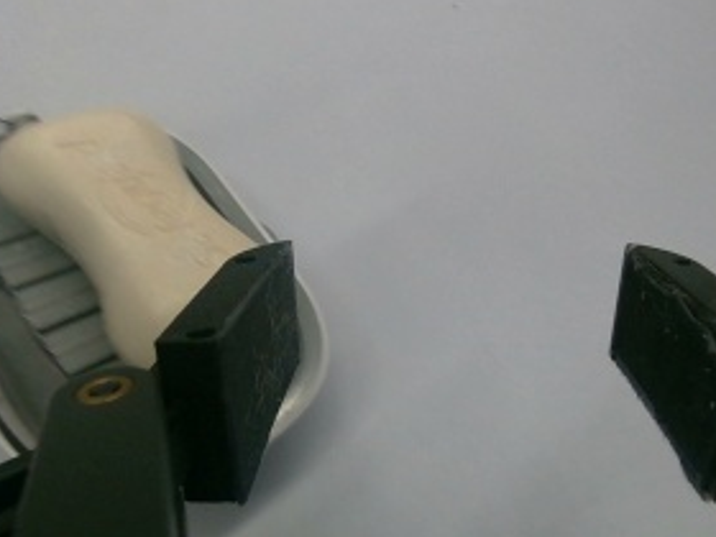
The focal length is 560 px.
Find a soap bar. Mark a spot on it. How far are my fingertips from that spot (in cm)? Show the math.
Where the fingertips would meet: pixel (446, 272), depth ≈ 10.8 cm
Soap bar: pixel (88, 175), depth ≈ 15.2 cm
Ahead = object depth − fingertip depth = 15.2 − 10.8 = 4.4 cm
Right of the fingertips ≈ -9.7 cm
Down from the fingertips ≈ -2.9 cm
Distance = √(ahead² + right² + down²) = √(4.4² + (-9.7)² + (-2.9)²) = 11.0 cm
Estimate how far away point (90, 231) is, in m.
0.15
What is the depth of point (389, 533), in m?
0.18
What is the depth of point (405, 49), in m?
0.27
